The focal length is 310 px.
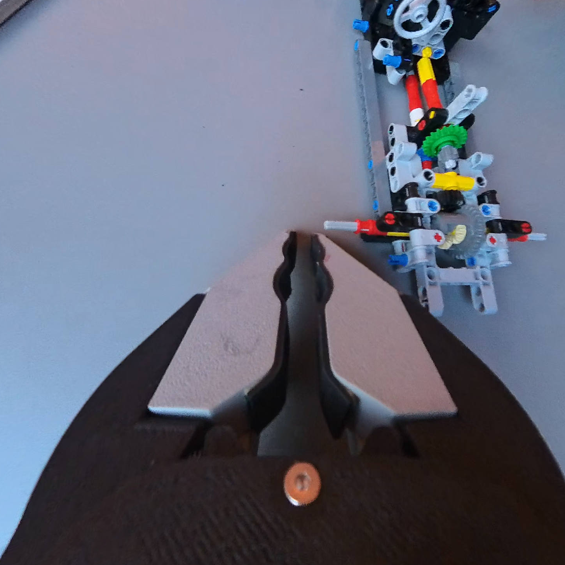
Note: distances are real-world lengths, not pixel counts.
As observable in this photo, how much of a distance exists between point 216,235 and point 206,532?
0.381 ft

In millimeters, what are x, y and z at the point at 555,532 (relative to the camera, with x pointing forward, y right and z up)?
(47, 42, -38)

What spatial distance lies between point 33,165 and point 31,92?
0.035m

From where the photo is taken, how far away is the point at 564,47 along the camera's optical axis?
0.236 meters

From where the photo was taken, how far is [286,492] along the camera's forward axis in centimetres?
5.2

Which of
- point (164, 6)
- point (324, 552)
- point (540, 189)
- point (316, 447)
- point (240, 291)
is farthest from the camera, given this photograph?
point (540, 189)

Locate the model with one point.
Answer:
[425,118]

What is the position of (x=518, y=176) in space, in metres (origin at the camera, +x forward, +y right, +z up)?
(0.196, 0.162, 0.072)

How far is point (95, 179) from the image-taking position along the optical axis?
0.140 metres

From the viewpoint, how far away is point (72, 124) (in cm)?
14.2

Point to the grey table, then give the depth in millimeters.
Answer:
[134, 134], 147 millimeters

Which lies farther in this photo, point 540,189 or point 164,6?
point 540,189

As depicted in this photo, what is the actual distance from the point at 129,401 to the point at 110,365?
0.068 m

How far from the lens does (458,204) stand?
0.503 feet

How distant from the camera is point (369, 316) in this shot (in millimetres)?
87

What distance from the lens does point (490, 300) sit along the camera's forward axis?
0.493 ft

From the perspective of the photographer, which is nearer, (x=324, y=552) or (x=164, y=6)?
(x=324, y=552)

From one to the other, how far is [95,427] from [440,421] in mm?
68

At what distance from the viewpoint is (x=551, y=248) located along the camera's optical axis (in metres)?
0.191
